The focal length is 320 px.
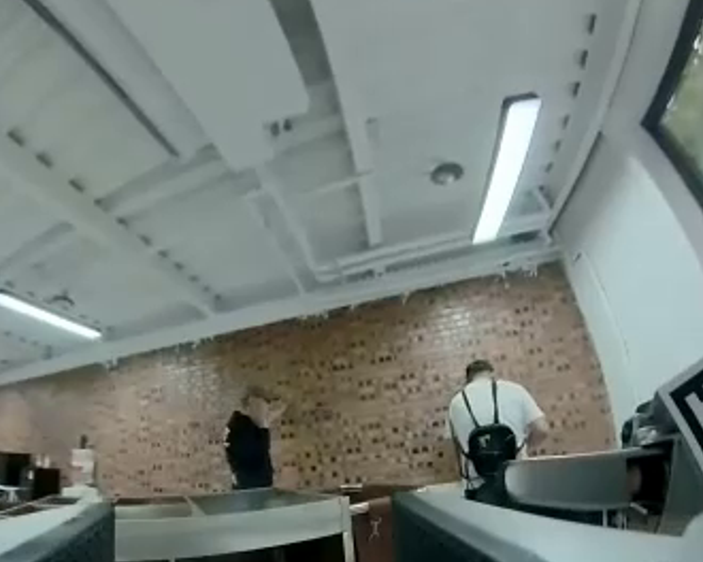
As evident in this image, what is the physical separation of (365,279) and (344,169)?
120.6 cm

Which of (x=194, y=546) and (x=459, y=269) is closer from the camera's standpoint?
(x=194, y=546)

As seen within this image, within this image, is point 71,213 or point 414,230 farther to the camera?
point 414,230

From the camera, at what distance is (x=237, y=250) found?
276.0 cm

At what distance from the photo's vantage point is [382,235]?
2.995m

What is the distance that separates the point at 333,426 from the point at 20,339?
4.267 meters

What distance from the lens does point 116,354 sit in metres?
3.190

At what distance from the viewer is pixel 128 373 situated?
310.3 centimetres

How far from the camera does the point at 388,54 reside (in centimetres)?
162.5

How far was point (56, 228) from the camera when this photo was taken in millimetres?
1865

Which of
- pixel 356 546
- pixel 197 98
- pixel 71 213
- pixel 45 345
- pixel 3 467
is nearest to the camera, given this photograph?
pixel 356 546

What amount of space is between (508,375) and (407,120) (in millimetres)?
2108

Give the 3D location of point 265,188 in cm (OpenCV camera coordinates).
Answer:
(-46.7, -53.7, 178.3)

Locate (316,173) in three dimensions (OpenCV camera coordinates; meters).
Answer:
(-0.223, -0.753, 2.249)

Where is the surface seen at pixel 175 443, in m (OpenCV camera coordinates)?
(-1.754, 1.665, 2.676)

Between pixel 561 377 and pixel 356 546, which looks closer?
pixel 356 546

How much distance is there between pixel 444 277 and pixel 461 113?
1.454m

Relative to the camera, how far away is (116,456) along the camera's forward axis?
2.644 metres

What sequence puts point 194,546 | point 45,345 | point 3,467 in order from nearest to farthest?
1. point 194,546
2. point 3,467
3. point 45,345

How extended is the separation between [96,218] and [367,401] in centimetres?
260.3

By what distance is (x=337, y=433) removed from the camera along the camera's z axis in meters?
2.597

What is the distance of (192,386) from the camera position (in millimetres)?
2951

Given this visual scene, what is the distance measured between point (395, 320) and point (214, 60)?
245.1 centimetres
